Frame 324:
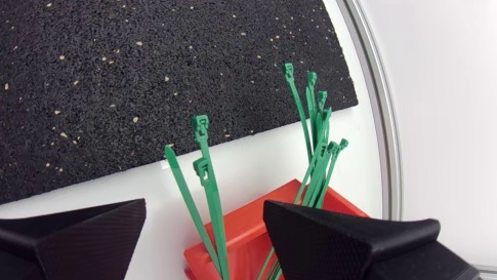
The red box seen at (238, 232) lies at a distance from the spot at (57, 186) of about 15.1 centimeters.
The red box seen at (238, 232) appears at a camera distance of 16.5 centimeters.
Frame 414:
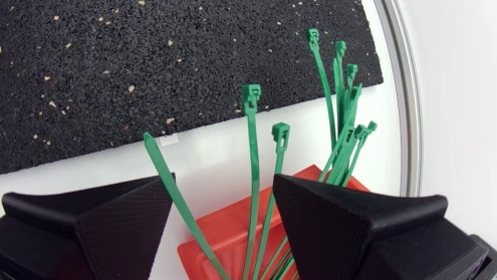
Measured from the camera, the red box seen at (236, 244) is 13.4 centimeters away.
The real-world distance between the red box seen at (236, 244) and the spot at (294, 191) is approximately 6.5 centimeters.
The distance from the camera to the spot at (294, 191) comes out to 9.5 centimeters.
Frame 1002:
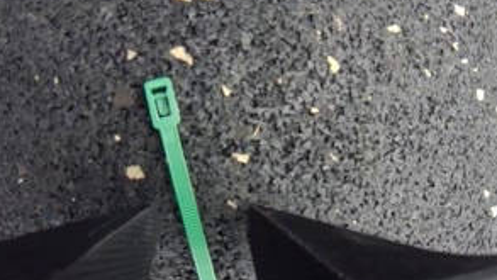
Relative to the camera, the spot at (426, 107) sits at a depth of 13.4 centimeters.
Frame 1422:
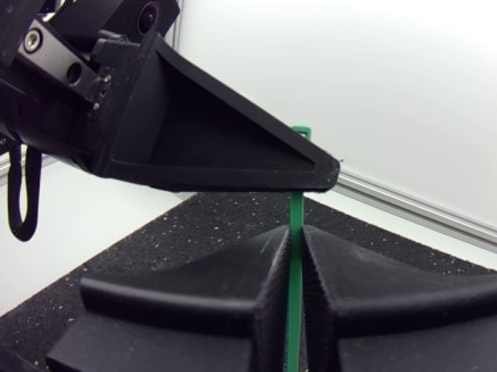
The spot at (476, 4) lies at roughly 34.7 centimeters from the camera.
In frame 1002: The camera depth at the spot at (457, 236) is 13.6 centimeters.
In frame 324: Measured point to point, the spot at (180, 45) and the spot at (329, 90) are 21.3 centimeters apart.
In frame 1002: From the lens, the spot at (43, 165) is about 10.8 centimeters away.
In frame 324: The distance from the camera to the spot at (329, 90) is 31.7 centimeters.
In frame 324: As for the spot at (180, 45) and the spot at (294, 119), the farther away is the spot at (294, 119).
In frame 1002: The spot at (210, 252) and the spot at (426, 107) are 9.2 centimeters apart.
